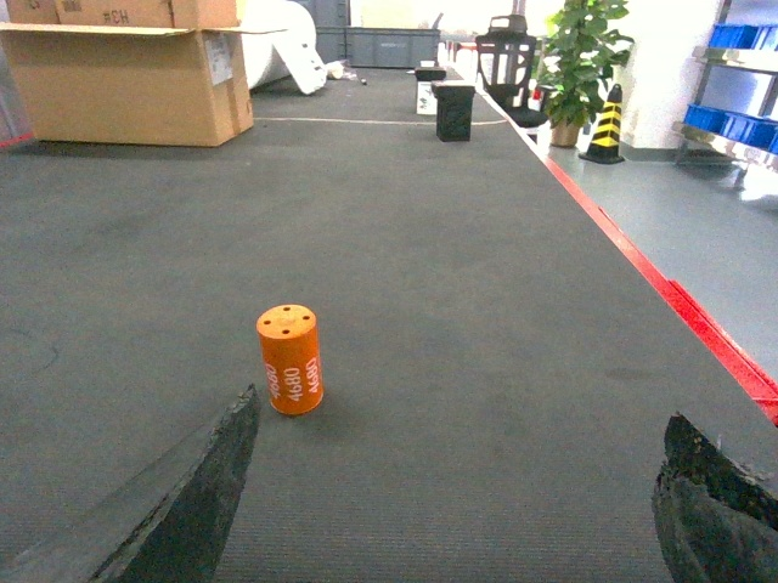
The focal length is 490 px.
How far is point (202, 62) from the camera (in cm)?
105.8
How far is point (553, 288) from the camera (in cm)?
60.1
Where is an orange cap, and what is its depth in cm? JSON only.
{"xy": [291, 361], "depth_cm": 36.9}
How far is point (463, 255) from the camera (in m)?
0.677
